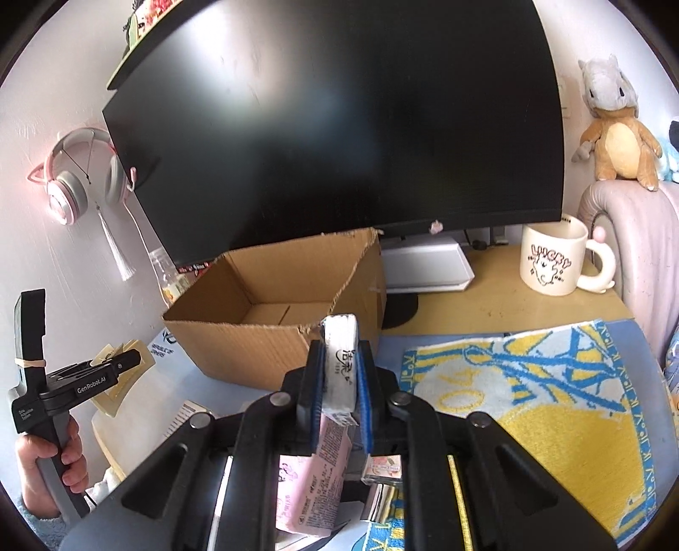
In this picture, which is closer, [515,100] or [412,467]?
[412,467]

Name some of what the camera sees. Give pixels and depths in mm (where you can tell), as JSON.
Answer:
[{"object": "yellow towel", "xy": [551, 407]}, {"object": "slim tissue pack", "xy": [339, 360], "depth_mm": 110}, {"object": "pink packets", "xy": [314, 479], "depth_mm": 123}, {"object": "mug", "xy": [551, 258], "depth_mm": 232}]

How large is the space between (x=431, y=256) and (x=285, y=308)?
8.70 inches

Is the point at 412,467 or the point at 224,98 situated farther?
the point at 224,98

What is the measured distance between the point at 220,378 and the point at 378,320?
0.21 metres

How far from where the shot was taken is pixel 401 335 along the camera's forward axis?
28.8cm

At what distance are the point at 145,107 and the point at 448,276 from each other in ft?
1.59

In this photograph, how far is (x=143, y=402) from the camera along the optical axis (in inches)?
11.19

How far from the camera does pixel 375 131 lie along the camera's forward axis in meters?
0.23

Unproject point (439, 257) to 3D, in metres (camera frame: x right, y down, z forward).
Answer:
(0.124, -0.031, 0.304)

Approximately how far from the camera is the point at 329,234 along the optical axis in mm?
301

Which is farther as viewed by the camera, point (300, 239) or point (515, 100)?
point (300, 239)

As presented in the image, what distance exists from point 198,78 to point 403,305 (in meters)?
0.39

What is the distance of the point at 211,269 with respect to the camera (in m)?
0.35

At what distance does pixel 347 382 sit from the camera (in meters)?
0.10

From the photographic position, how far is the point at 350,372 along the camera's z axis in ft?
0.34

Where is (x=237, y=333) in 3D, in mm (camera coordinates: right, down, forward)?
(-80, 41, 195)

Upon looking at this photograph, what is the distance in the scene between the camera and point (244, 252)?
0.35 metres
